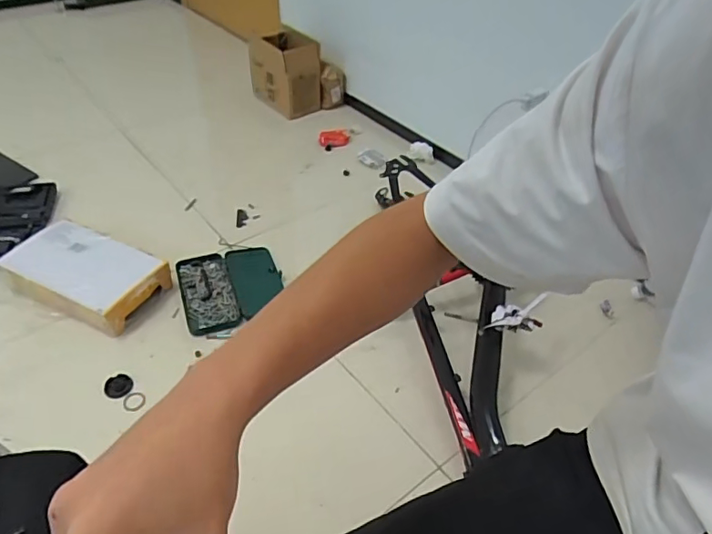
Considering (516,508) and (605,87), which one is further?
(516,508)

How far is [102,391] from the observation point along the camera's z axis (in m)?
1.083

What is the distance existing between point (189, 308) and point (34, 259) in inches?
14.23

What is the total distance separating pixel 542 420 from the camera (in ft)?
3.589

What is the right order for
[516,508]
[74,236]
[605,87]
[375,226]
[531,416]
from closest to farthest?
[605,87] < [375,226] < [516,508] < [531,416] < [74,236]

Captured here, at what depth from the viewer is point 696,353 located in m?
0.283

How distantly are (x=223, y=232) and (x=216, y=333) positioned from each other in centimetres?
35.5

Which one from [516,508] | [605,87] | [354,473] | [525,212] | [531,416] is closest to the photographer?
[605,87]

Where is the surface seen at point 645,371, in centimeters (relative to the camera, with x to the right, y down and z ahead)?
(61.2, 22.1, 112.3)

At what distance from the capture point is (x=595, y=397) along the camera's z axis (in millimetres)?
1100

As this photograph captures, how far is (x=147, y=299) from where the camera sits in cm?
122.3

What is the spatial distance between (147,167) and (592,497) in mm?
1549

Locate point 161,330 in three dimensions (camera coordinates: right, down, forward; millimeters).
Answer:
(-440, 143, 1201)

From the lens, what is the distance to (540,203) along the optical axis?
314 millimetres

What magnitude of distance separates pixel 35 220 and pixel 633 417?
150.4 cm

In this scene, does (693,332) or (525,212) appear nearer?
(693,332)

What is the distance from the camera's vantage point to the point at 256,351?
11.85 inches

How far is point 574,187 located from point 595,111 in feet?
0.133

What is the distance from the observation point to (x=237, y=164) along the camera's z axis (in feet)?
5.406

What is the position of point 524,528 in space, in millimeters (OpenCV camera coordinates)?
(138, 213, 432)

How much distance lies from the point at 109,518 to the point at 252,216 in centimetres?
132.4

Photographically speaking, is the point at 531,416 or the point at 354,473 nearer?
the point at 354,473

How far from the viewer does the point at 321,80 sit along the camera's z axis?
1.967 meters
